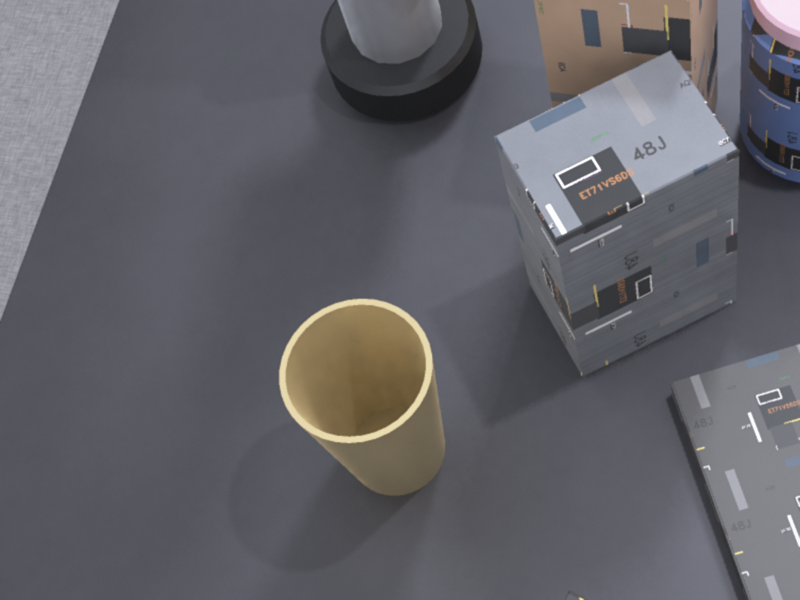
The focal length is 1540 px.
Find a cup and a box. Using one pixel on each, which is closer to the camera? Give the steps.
Cup: pixel (367, 391), depth ≈ 81.1 cm
Box: pixel (625, 210), depth ≈ 68.9 cm
Compare the depths: 68.9 < 81.1
Closer: box
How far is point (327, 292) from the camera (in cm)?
87.3
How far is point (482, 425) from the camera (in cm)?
82.0
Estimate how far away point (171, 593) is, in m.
0.811
